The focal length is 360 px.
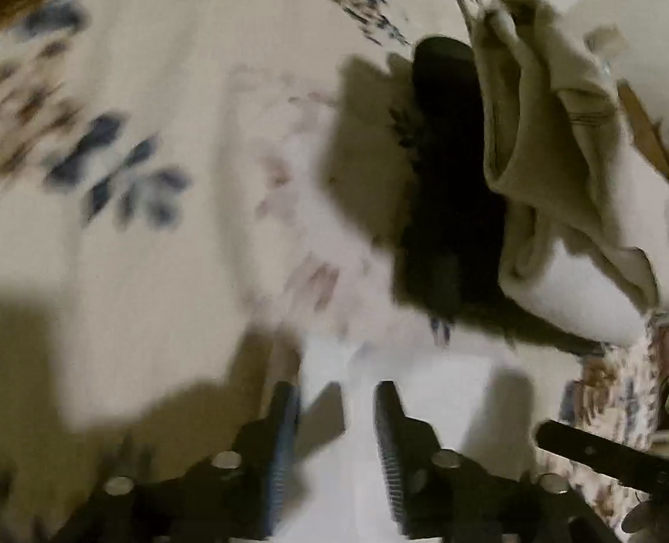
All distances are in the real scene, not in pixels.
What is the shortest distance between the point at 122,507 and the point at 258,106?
8.03 inches

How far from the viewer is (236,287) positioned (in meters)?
0.163

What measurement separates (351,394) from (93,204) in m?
0.157

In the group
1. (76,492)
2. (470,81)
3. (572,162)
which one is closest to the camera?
(76,492)

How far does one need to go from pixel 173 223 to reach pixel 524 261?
18.3 centimetres

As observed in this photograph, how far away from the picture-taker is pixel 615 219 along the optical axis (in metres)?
0.134

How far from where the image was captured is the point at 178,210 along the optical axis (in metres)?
0.157

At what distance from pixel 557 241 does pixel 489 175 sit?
5.1cm

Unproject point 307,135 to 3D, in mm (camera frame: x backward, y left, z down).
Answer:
(-206, 16, -82)

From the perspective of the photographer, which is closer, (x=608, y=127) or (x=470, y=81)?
(x=608, y=127)

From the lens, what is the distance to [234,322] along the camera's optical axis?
0.158m

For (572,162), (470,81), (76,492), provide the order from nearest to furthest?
1. (76,492)
2. (572,162)
3. (470,81)

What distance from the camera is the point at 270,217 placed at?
18.0cm

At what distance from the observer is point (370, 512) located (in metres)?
0.160

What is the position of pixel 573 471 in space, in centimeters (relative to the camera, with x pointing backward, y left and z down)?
(-24.8, -23.1, 18.7)

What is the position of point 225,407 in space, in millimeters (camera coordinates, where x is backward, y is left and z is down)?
(-145, 48, 59)

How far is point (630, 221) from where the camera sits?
0.131m

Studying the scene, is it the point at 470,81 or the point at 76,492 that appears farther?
the point at 470,81

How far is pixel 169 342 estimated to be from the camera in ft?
0.463

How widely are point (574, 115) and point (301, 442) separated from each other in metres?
0.198

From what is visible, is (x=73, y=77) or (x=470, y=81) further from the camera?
(x=470, y=81)

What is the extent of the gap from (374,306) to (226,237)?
8.7cm

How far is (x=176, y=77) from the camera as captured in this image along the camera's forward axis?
17.4 cm
